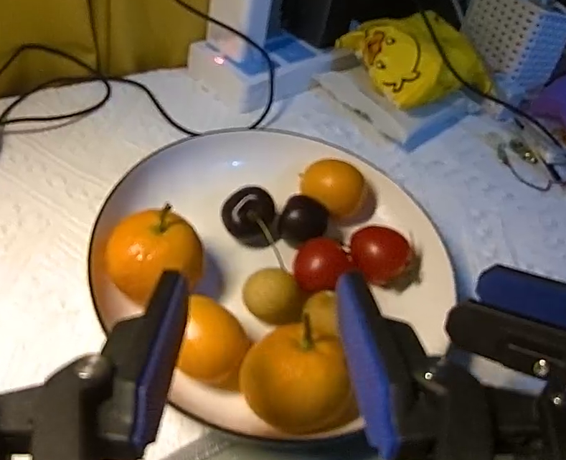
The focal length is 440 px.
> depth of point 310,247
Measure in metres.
Its depth is about 0.207 m.
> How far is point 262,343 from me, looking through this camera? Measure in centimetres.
Roughly 16.0 cm from the viewpoint.
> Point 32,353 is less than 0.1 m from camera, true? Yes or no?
no
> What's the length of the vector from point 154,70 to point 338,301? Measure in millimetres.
approx 285 mm
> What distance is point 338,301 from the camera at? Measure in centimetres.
Looks like 12.0 cm.
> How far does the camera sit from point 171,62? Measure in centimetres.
I'd say 33.3 cm.
